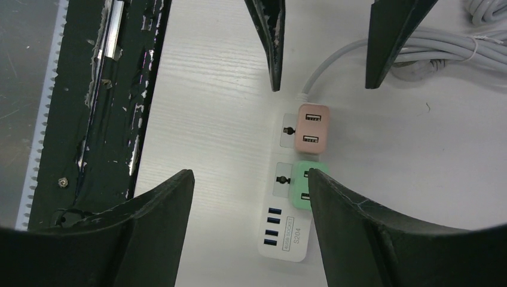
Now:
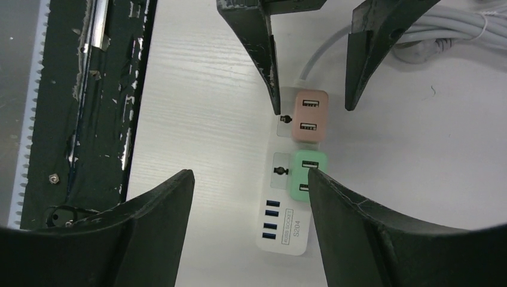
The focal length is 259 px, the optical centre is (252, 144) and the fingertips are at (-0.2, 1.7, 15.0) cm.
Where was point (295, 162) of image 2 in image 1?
[297, 172]
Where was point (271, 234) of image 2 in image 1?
[272, 241]
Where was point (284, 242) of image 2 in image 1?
[285, 248]
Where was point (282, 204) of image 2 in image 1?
[283, 211]
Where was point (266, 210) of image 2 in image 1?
[268, 217]
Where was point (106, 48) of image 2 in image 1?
[118, 59]
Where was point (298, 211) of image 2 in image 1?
[299, 219]
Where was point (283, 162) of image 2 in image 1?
[286, 172]
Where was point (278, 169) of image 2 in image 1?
[280, 178]
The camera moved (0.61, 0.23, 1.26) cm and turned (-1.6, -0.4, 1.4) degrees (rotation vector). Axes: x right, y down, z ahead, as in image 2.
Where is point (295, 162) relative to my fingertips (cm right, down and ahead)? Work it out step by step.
Same point in image 1: (297, 172)
Lens distortion: small
With the camera's turn undone = (297, 172) rotated by (1.6, 0.4, -1.4) degrees = (299, 164)
Parallax in x = 299 - 295 = 4 px, too small to triangulate
Depth ≈ 19.9 cm
Right of the camera = (x - centre x) × depth / focal length = (295 - 252) × 19.9 / 259 = 3.3 cm
Down from the camera = (y - centre y) × depth / focal length = (162 - 144) × 19.9 / 259 = 1.4 cm
From the fingertips = (right, down, depth) - fingertips = (3.3, 1.4, 19.9) - (-0.2, 1.7, 15.0) = (3.5, -0.3, 4.9) cm
Would the fingertips close on that exact spot? no
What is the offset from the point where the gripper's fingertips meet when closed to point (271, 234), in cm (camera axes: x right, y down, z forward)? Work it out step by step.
Same point in image 1: (272, 241)
Lens distortion: small
With the camera's turn undone = (272, 241) rotated by (1.6, 0.4, -1.4) degrees = (276, 232)
Parallax in x = 276 - 271 = 5 px, too small to triangulate
Depth ≈ 24.4 cm
Right of the camera = (x - centre x) × depth / focal length = (271 - 252) × 24.4 / 259 = 1.8 cm
Down from the camera = (y - centre y) × depth / focal length = (234 - 144) × 24.4 / 259 = 8.5 cm
From the fingertips = (right, down, depth) - fingertips = (1.8, 8.5, 24.4) - (-0.2, 1.7, 15.0) = (2.0, 6.8, 9.4) cm
Would the fingertips close on that exact spot? no
